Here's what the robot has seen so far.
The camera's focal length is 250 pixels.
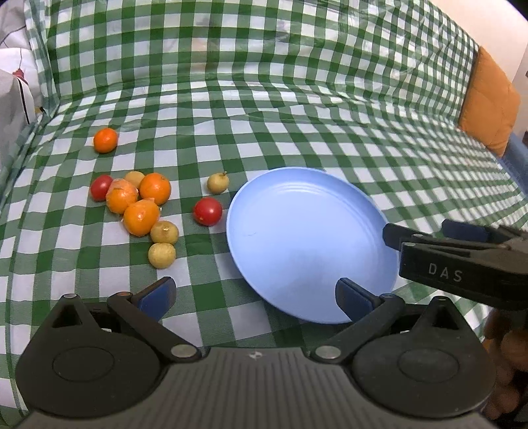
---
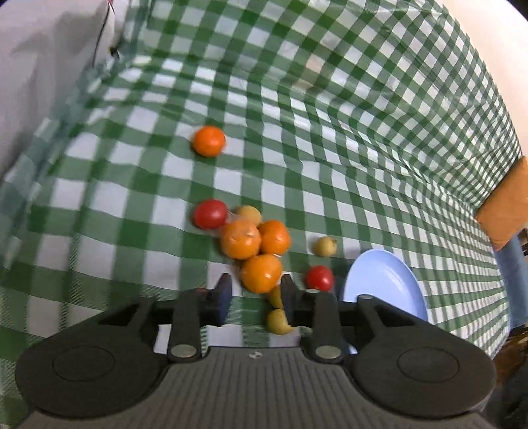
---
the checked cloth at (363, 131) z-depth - 53 cm
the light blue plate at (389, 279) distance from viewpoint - 33 cm
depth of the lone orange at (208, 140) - 27 cm
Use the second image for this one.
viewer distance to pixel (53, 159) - 18 cm
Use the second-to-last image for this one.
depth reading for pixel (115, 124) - 35 cm
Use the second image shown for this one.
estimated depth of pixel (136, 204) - 22 cm
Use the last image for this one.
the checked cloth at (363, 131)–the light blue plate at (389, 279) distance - 37 cm
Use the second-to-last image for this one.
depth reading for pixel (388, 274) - 25 cm
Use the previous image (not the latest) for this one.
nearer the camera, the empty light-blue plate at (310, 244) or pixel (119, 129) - the empty light-blue plate at (310, 244)
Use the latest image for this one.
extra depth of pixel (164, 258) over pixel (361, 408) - 17 cm
